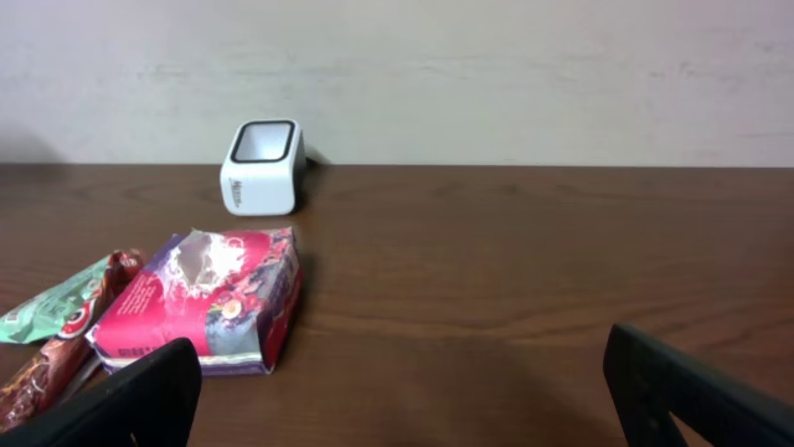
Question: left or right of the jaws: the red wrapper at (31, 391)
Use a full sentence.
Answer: Relative to the gripper, the red wrapper at (31, 391) is on the left.

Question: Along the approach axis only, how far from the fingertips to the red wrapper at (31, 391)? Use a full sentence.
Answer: Along where the gripper points, the separation between its tips and the red wrapper at (31, 391) is 118 millimeters.

